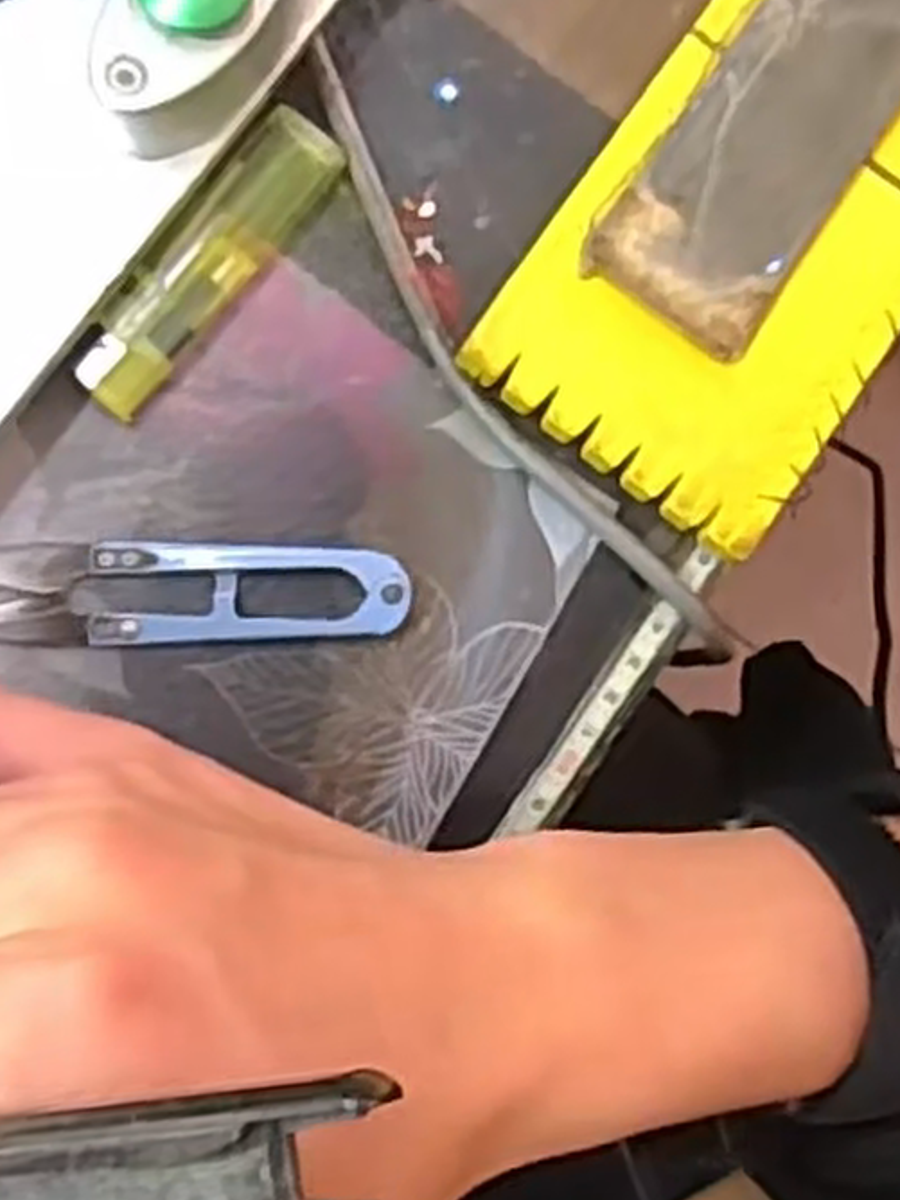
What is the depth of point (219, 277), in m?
0.31
